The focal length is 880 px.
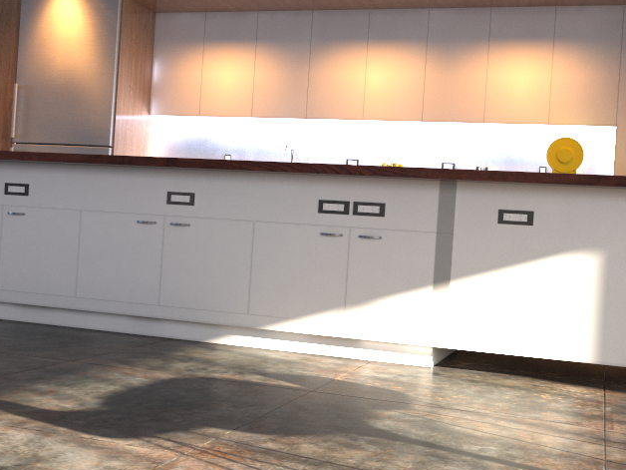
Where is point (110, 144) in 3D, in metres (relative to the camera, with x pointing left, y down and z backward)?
(1.66, -0.74, -7.20)

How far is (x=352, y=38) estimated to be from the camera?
7.17m

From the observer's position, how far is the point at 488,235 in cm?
419

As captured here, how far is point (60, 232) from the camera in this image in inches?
194

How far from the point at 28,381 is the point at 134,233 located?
1.57 meters

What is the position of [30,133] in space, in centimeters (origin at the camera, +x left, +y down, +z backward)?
(238, -85, -742)

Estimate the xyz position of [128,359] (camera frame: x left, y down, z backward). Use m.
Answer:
(0.83, 0.56, -3.97)

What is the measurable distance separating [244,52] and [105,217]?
305cm

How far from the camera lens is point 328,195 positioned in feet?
14.6

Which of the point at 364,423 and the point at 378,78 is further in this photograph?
the point at 378,78

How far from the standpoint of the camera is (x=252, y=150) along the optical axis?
7.69 metres

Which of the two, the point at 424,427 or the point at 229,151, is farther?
the point at 229,151

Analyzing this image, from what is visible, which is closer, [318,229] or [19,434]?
[19,434]

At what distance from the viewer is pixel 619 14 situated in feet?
21.4

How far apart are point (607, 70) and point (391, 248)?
3.14m

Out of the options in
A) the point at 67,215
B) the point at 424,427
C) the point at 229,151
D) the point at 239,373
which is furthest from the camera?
the point at 229,151

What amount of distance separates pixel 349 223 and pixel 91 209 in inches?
58.3

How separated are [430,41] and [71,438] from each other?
5.18 m

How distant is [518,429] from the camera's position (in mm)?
3028

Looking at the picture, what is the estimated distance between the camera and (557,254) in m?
4.09

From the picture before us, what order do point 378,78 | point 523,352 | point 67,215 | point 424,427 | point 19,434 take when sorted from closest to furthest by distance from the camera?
point 19,434
point 424,427
point 523,352
point 67,215
point 378,78

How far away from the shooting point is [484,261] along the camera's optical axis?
419cm

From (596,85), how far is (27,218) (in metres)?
4.18
